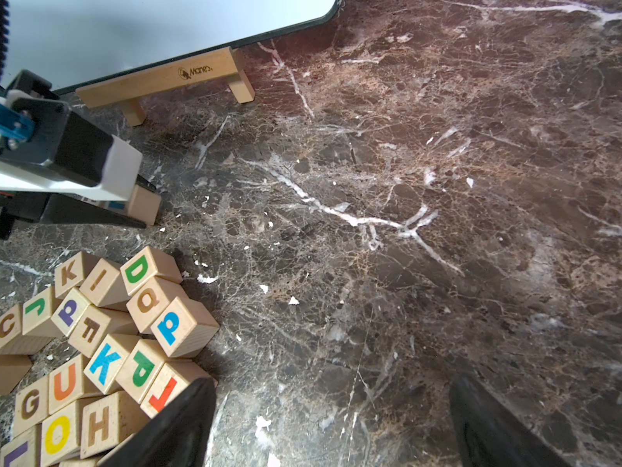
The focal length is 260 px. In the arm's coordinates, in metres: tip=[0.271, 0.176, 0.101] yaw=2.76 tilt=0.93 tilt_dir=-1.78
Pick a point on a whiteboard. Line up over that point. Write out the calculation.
Whiteboard: pixel (76, 41)
Where the gripper would land: (360, 382)
Gap right in the picture ≈ -0.268 m
Gap up in the picture ≈ 0.291 m
Picture right, in the arm's axes = (cos(yaw), sin(yaw)) = (cos(2.76), sin(2.76)) = (-0.928, 0.372)
Picture up, in the arm's axes = (-sin(yaw), cos(yaw)) = (-0.372, -0.928)
Move = gap right × picture right + gap up × picture up = -0.268 × (-0.928, 0.372) + 0.291 × (-0.372, -0.928) = (0.140, -0.370) m
Target = tip + move = (0.271, 0.176) + (0.140, -0.370) = (0.411, -0.194) m
Length of the move = √(0.140² + (-0.370)²) = 0.396 m
Lined up before the move (within 0.02 m)? 0.396 ≥ 0.02, so no
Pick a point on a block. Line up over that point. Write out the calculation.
Block: pixel (185, 326)
Where the gripper would land: (360, 382)
Gap right in the picture ≈ -0.121 m
Gap up in the picture ≈ 0.032 m
Picture right, in the arm's axes = (cos(yaw), sin(yaw)) = (cos(2.76), sin(2.76)) = (-0.928, 0.372)
Picture up, in the arm's axes = (-sin(yaw), cos(yaw)) = (-0.372, -0.928)
Move = gap right × picture right + gap up × picture up = -0.121 × (-0.928, 0.372) + 0.032 × (-0.372, -0.928) = (0.100, -0.075) m
Target = tip + move = (0.271, 0.176) + (0.100, -0.075) = (0.371, 0.101) m
Length of the move = √(0.100² + (-0.075)²) = 0.125 m
Lined up before the move (within 0.02 m)? 0.125 ≥ 0.02, so no
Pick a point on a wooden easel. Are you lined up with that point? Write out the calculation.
Wooden easel: pixel (219, 64)
Where the gripper would land: (360, 382)
Gap right in the picture ≈ -0.117 m
Gap up in the picture ≈ 0.256 m
Picture right, in the arm's axes = (cos(yaw), sin(yaw)) = (cos(2.76), sin(2.76)) = (-0.928, 0.372)
Picture up, in the arm's axes = (-sin(yaw), cos(yaw)) = (-0.372, -0.928)
Move = gap right × picture right + gap up × picture up = -0.117 × (-0.928, 0.372) + 0.256 × (-0.372, -0.928) = (0.013, -0.281) m
Target = tip + move = (0.271, 0.176) + (0.013, -0.281) = (0.284, -0.105) m
Length of the move = √(0.013² + (-0.281)²) = 0.281 m
Lined up (within 0.02 m)? 0.281 ≥ 0.02, so no
